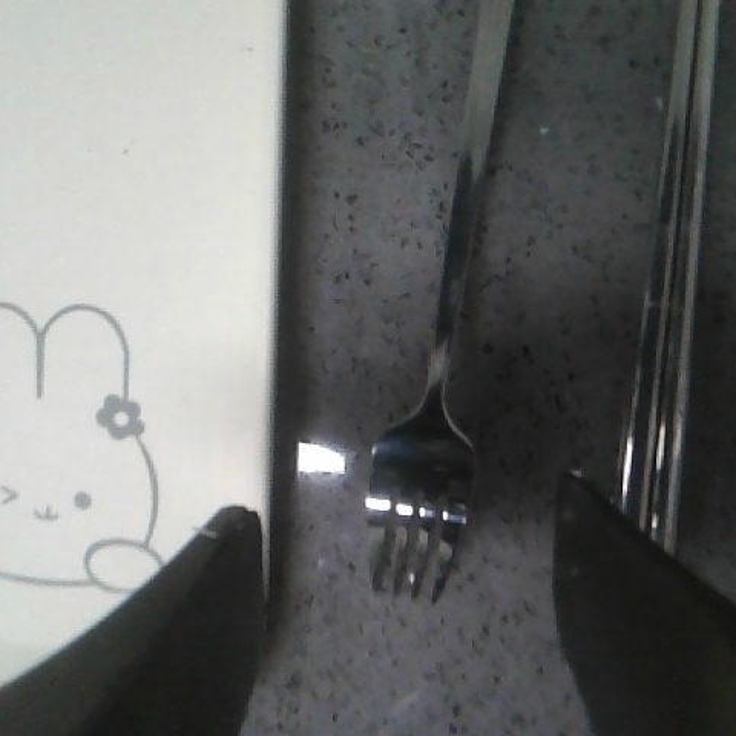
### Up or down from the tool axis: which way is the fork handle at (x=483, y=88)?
up

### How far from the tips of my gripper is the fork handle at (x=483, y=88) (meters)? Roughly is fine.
0.11 m

